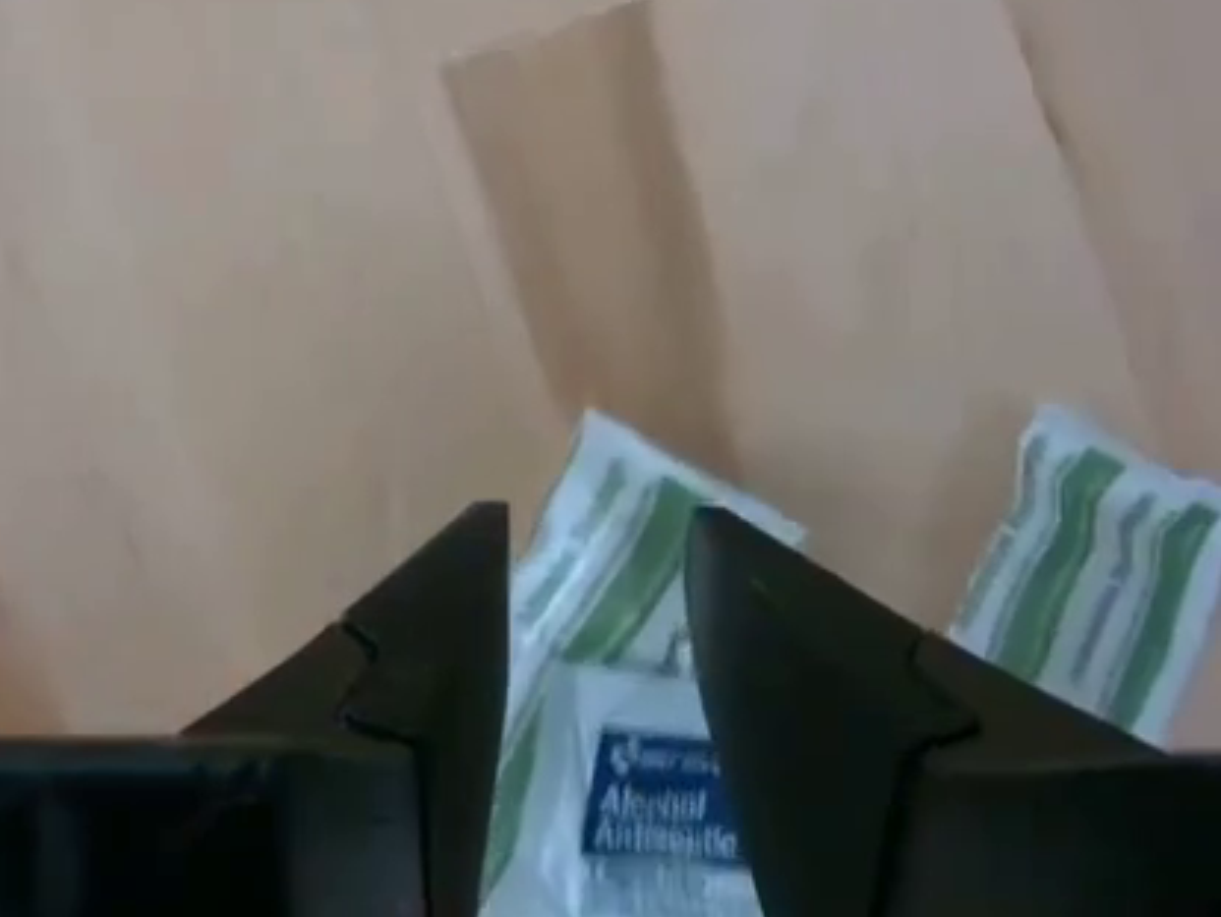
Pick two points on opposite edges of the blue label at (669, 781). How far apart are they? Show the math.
Real size ≈ 1.7 cm
Edge pixels: (662, 857), (674, 734)
Size in the image = √((674 - 662)² + (857 - 734)²) = 124 px
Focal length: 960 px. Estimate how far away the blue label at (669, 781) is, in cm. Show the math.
Distance from the camera = focal length × real size / size in the image = 960 × 1.7 / 124 = 13.2 cm
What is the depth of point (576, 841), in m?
0.132
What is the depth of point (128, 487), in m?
0.137
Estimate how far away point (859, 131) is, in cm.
14.3
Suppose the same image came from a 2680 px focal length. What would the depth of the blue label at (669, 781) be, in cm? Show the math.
Distance from the camera = focal length × real size / size in the image = 2680 × 1.7 / 124 = 36.7 cm
